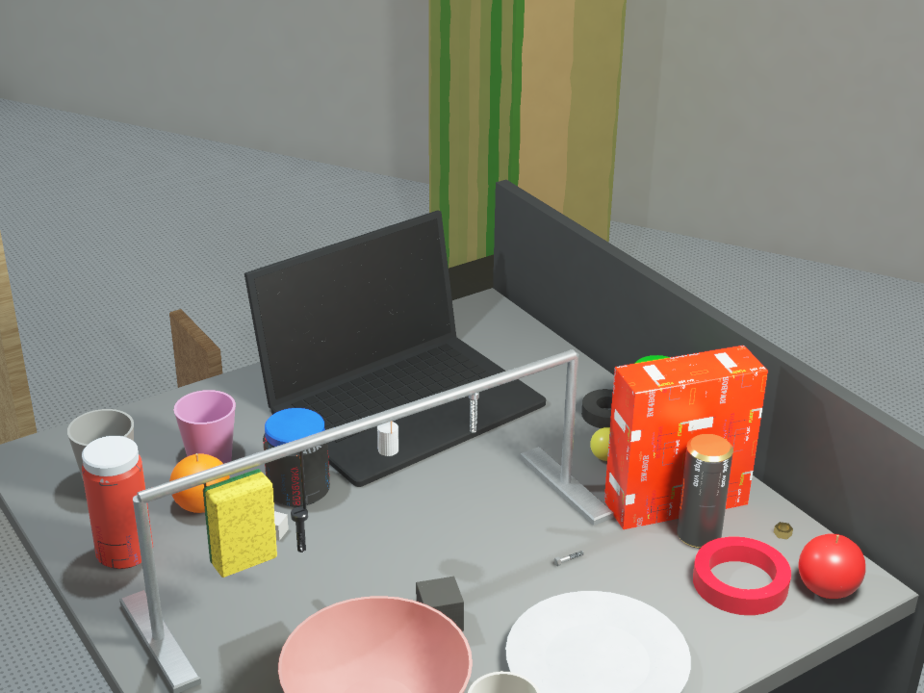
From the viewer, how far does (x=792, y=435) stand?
1.699 metres

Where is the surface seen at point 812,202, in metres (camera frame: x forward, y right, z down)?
(4.171, 1.053, -0.432)

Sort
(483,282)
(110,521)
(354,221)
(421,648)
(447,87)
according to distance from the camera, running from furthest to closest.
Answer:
(354,221) > (447,87) > (483,282) > (110,521) > (421,648)

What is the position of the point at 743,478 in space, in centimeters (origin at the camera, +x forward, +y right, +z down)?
(169.3, 34.3, 16.1)

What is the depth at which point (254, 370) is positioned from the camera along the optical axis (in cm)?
197.3

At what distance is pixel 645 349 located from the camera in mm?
1906

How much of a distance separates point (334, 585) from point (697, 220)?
2.988 metres

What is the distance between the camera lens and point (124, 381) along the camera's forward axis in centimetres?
364.6

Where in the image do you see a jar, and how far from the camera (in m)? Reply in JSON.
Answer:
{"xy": [289, 466], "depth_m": 1.668}

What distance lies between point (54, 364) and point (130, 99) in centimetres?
166.5

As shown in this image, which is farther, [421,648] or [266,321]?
[266,321]

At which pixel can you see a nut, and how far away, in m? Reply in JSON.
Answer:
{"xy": [782, 530], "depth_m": 1.660}

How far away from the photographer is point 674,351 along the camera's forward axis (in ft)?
6.076

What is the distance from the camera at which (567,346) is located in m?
2.037

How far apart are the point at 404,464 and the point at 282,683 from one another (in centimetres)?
45.9

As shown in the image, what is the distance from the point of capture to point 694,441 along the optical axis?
1.602m

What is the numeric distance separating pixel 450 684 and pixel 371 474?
0.392m

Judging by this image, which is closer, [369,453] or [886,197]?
[369,453]

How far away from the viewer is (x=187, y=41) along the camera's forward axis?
190.79 inches
